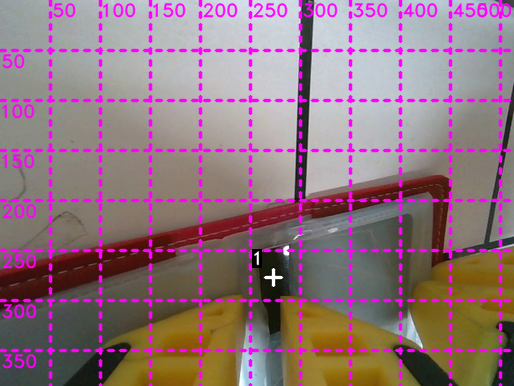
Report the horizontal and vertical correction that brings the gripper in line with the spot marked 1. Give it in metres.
The move is 0.004 m to the right and 0.008 m up.
